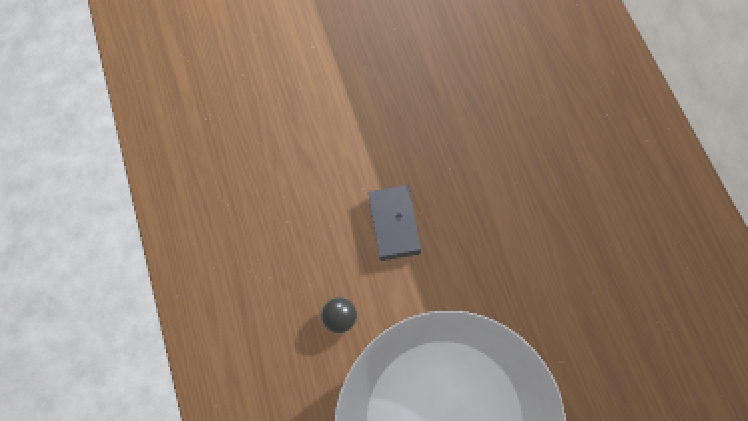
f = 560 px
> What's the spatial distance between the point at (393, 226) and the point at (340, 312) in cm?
11.7 centimeters.
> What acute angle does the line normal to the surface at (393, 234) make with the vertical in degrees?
0 degrees.
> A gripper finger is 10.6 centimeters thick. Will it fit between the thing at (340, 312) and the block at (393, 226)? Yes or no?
No.
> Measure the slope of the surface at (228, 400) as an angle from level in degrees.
0 degrees.
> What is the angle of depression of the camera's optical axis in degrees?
73 degrees.
